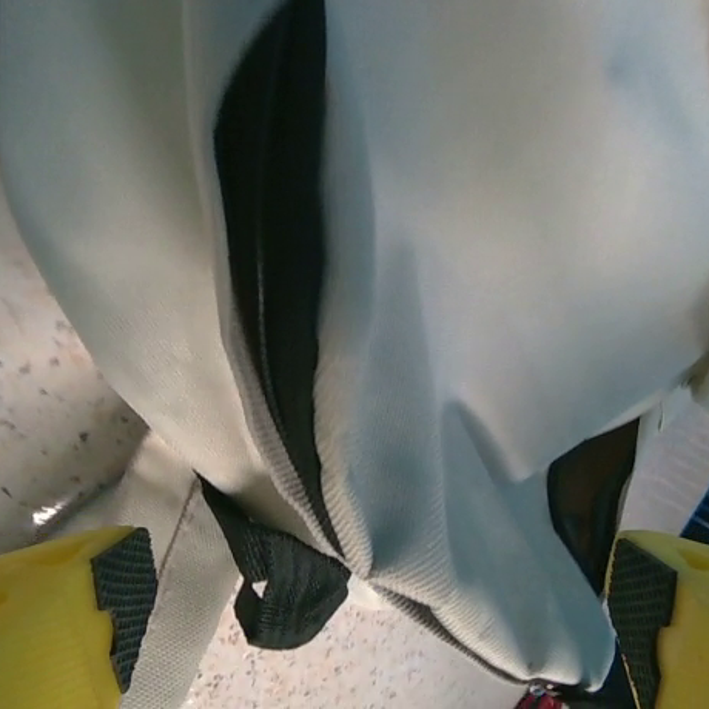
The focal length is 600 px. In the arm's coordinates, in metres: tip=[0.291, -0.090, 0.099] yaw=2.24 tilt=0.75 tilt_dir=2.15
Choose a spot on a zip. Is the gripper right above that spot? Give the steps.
Zip: pixel (270, 279)
Where the gripper would land: (376, 558)
Gap right in the image ~ -0.003 m
Gap up in the image ~ 0.043 m
Image right, in the arm's axes = (cos(yaw), sin(yaw)) = (cos(2.24), sin(2.24)) = (-0.620, 0.784)
Image up, in the arm's axes = (-sin(yaw), cos(yaw)) = (-0.784, -0.620)
Move = gap right * image right + gap up * image up = -0.003 * (-0.620, 0.784) + 0.043 * (-0.784, -0.620) = (-0.032, -0.029) m
New position = tip + move = (0.291, -0.090) + (-0.032, -0.029) = (0.259, -0.119) m
Length of the move = sqrt((-0.032)**2 + (-0.029)**2) = 0.043 m
Lined up (within 0.02 m)? 0.043 >= 0.02, so no
